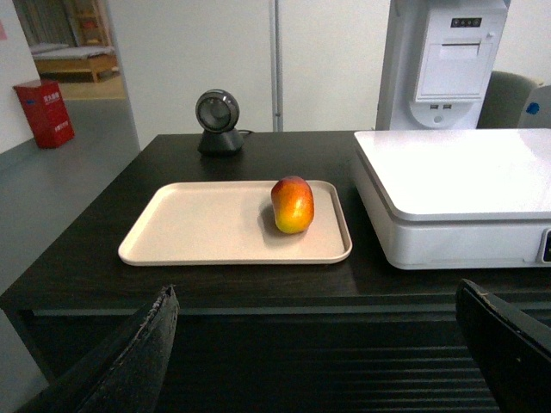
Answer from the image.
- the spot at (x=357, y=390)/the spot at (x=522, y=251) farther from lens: The spot at (x=357, y=390).
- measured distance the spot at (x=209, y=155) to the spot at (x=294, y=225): 37.4 cm.
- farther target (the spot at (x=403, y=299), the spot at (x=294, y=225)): The spot at (x=294, y=225).
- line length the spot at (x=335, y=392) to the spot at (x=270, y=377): 8.7 cm.
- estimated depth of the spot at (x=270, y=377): 42.4 cm.
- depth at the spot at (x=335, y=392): 43.8 cm.
